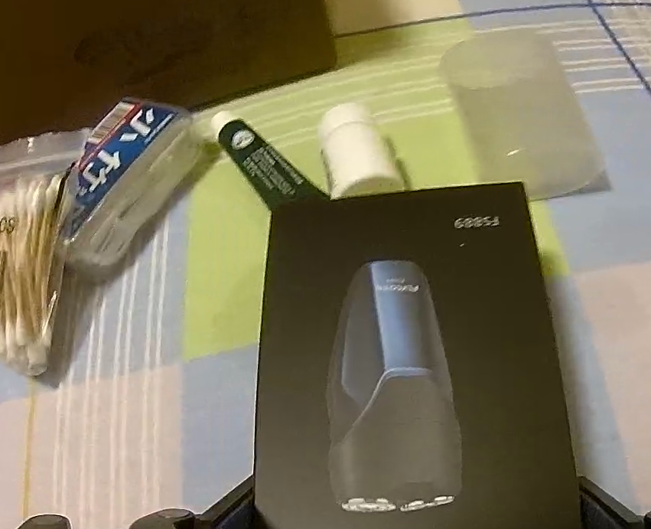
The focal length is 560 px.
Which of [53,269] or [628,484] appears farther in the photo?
[53,269]

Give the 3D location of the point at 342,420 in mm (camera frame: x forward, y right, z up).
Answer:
(121, 3, -34)

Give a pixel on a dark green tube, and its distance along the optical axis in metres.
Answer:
(268, 171), 0.240 metres

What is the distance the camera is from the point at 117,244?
240 mm

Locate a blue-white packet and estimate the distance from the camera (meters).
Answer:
(131,179), 0.238 meters

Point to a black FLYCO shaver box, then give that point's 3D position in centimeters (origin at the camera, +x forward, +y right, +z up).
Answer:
[414, 401], at (11.8, 1.9, -2.9)

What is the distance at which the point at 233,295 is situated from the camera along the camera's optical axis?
22.2cm

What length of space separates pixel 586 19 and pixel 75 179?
0.267 meters

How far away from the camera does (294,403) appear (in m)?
0.128

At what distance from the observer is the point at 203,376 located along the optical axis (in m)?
0.206

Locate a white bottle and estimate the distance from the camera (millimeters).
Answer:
[360,156], 212 millimeters

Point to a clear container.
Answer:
(521, 118)

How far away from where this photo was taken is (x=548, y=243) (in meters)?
0.203

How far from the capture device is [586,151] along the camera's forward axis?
0.218 metres

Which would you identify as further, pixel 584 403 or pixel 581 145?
pixel 581 145

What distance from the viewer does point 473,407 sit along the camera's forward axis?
118mm

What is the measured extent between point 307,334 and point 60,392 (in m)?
0.140

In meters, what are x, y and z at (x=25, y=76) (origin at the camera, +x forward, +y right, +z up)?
(0.248, -0.152, 0.098)

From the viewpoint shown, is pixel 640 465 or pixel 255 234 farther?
pixel 255 234

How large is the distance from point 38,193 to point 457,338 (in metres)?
0.174

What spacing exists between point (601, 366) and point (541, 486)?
8.3cm

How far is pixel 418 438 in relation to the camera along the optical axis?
115 mm
